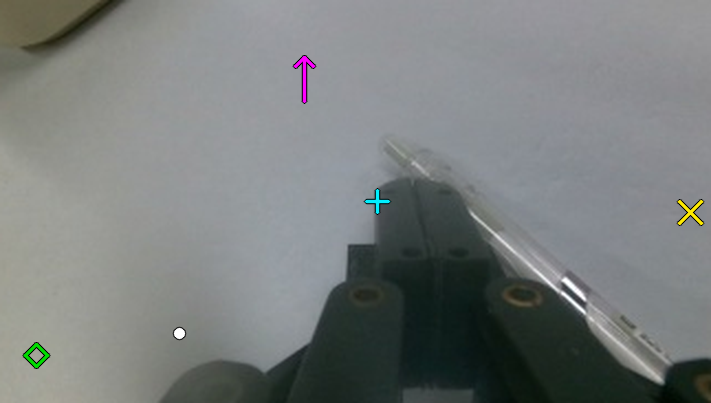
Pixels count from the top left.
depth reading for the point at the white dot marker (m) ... 0.11
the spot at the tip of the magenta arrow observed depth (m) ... 0.15
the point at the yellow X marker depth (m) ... 0.10
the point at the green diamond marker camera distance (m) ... 0.12
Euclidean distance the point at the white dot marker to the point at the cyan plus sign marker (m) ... 0.06
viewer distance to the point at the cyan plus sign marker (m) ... 0.09
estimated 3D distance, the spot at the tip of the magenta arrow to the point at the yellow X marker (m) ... 0.11
